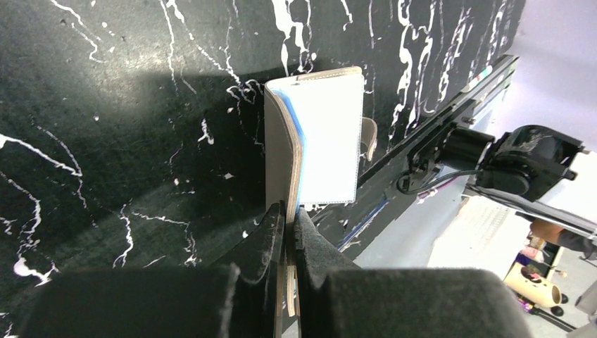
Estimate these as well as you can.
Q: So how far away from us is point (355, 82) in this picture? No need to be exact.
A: The distance from the camera to point (355, 82) is 7 inches.
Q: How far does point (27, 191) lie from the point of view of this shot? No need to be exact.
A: Seen from the camera, point (27, 191) lies at a depth of 5 inches.
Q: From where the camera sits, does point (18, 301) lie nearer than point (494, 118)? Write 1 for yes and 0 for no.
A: 1
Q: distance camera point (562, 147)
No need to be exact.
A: The distance between the lens and point (562, 147) is 14 inches.
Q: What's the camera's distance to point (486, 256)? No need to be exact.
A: Point (486, 256) is at a depth of 28 inches.
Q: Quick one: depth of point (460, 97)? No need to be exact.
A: Point (460, 97) sits 18 inches from the camera.
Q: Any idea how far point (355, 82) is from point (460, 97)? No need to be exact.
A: A straight line from point (355, 82) to point (460, 97) would be 13 inches long.
